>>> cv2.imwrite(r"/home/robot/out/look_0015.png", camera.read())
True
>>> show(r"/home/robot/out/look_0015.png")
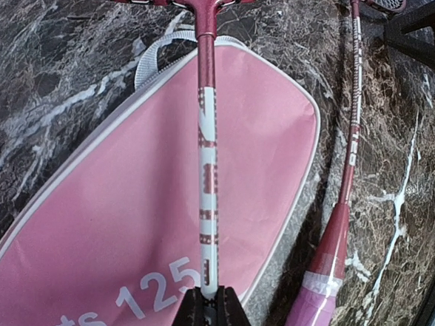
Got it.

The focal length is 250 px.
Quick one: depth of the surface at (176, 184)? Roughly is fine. 0.11 meters.
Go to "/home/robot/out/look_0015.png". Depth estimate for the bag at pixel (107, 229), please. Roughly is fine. 0.10 meters.
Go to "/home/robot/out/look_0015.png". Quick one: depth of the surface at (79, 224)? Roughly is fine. 0.10 meters.
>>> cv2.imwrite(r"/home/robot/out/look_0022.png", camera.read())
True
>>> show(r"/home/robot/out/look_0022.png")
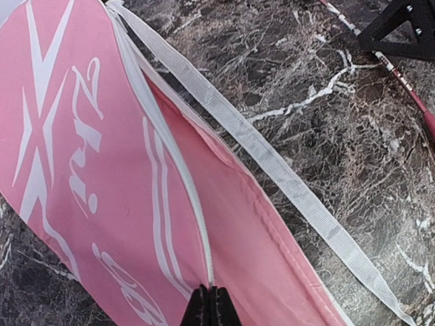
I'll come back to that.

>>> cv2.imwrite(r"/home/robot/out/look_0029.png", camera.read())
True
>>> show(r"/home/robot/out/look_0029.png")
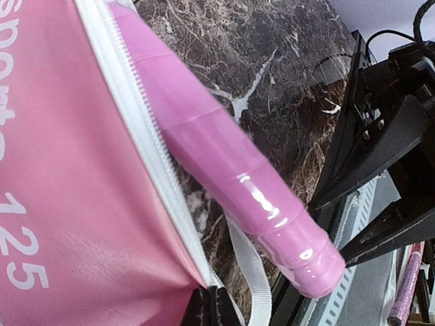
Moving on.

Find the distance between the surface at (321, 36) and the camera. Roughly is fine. 0.33 meters.
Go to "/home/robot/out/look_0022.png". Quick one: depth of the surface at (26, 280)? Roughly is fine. 0.21 meters.
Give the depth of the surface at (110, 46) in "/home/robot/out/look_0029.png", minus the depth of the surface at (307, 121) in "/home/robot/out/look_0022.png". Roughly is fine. -0.14 meters.
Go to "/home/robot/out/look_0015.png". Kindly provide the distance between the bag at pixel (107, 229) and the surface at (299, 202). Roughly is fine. 0.11 meters.
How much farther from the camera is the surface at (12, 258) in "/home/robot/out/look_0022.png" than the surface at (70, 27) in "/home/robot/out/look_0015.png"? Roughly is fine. 0.09 meters.
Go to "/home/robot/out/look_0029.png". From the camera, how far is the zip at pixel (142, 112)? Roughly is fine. 0.08 meters.
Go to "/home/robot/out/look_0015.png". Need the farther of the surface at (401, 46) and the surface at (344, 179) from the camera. The surface at (401, 46).
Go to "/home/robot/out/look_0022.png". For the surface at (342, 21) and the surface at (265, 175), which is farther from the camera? The surface at (342, 21).
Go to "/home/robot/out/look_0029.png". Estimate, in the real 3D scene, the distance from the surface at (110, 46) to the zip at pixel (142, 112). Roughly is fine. 0.03 meters.
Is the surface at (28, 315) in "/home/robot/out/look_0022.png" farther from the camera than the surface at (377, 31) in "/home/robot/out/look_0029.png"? No.
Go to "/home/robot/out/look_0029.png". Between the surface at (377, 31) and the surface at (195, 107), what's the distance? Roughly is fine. 0.61 meters.
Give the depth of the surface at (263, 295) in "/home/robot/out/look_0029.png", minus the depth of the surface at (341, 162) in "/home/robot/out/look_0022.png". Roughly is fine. -0.06 meters.
